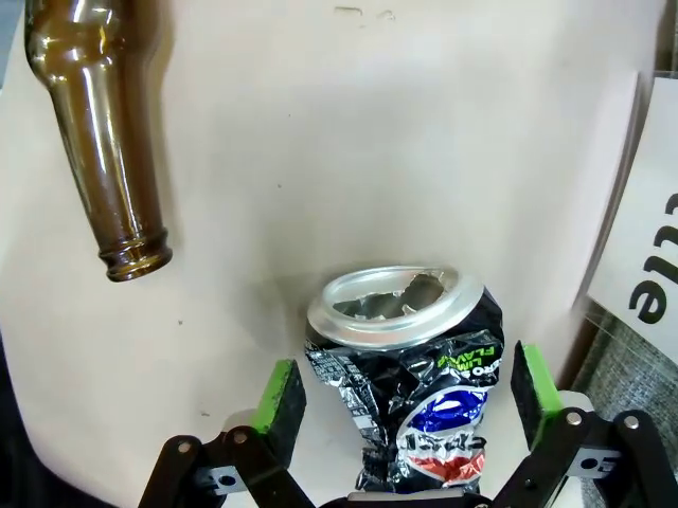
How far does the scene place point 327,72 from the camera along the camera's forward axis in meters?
0.131

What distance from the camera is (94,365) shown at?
171 mm

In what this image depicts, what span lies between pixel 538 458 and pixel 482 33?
14.5 centimetres

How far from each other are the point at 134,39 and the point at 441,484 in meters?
0.202

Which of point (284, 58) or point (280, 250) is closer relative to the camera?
point (284, 58)

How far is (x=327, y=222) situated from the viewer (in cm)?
14.8

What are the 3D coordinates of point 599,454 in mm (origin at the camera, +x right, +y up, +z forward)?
(68, -51, 74)

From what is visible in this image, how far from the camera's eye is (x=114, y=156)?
10.4 centimetres

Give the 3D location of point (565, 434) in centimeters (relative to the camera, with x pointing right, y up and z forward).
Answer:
(5.7, -4.4, 7.9)

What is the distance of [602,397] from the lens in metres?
0.135

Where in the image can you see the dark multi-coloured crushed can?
[396,316]

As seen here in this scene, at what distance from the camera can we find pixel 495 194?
0.144m

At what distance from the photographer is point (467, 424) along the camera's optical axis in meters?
0.127

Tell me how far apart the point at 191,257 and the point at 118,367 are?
8.0 centimetres

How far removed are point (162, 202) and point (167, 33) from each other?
71mm

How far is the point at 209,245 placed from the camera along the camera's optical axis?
151 millimetres

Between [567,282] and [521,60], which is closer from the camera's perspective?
[521,60]
